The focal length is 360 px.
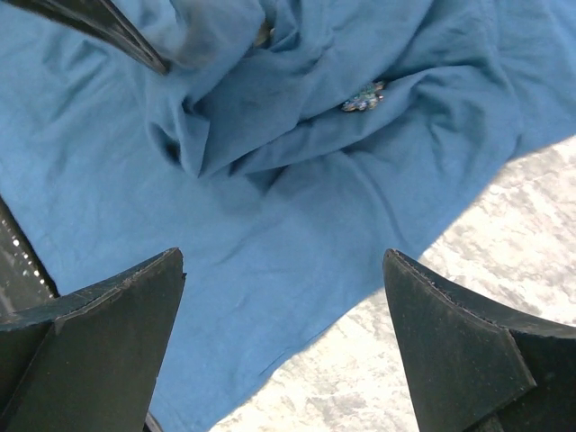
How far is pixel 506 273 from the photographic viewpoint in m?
0.287

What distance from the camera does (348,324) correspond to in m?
0.305

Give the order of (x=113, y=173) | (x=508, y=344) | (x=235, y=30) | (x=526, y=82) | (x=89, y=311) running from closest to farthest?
1. (x=508, y=344)
2. (x=89, y=311)
3. (x=235, y=30)
4. (x=526, y=82)
5. (x=113, y=173)

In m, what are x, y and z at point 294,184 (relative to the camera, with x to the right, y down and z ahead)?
(0.000, -0.026, 0.307)

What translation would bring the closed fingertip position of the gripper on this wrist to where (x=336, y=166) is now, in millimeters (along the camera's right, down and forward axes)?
(39, -58, 140)

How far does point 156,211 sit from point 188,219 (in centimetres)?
3.3

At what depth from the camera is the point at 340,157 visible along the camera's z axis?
11.09 inches

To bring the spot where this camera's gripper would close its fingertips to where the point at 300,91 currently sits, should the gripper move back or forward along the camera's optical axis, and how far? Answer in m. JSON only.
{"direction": "forward", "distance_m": 0.102}

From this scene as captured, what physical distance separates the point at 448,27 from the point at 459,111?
0.068 meters

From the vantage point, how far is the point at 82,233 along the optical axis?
0.339 meters

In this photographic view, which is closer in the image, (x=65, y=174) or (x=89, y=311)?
(x=89, y=311)

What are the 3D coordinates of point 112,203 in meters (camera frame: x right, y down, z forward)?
(-0.175, -0.010, 0.336)

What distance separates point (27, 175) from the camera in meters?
0.351

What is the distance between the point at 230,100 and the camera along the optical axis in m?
0.246

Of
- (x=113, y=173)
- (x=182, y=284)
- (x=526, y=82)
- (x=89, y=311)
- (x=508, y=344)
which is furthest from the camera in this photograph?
(x=113, y=173)

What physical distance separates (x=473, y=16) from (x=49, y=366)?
0.330 metres

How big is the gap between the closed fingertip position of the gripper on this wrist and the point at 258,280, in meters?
0.171

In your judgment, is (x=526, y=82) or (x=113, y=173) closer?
(x=526, y=82)

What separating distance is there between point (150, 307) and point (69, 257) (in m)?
0.281

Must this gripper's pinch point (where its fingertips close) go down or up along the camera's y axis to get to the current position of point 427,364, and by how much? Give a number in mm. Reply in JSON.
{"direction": "down", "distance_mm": 25}

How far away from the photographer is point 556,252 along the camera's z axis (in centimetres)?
28.2

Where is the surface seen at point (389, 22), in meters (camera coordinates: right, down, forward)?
(0.075, -0.152, 0.278)

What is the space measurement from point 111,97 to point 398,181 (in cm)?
28.1

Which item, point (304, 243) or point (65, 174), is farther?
point (65, 174)

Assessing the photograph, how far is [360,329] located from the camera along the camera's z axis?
0.996 ft

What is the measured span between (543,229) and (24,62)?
507 mm

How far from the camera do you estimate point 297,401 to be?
0.311 meters
